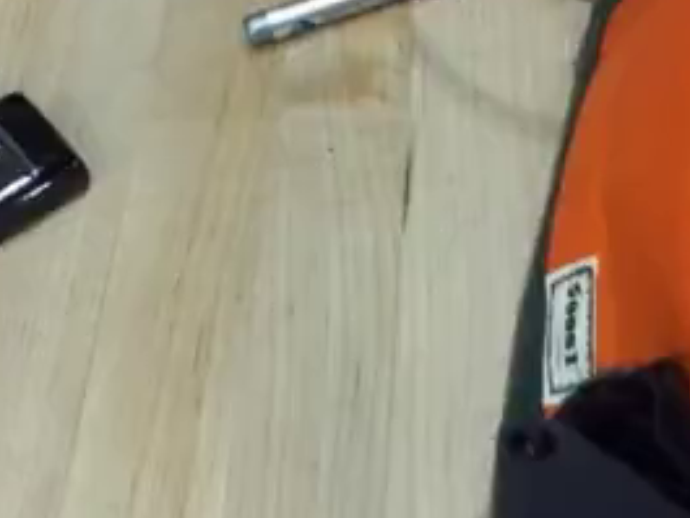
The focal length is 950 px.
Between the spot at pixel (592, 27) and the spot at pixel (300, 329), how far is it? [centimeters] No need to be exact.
16 cm
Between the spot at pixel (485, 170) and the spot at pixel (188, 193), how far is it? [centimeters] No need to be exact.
10 cm
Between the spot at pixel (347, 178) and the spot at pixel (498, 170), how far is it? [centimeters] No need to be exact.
5 cm
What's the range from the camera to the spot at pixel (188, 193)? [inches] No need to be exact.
13 in
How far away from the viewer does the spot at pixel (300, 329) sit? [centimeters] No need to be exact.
30 cm
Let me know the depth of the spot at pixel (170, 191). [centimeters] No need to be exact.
32 cm
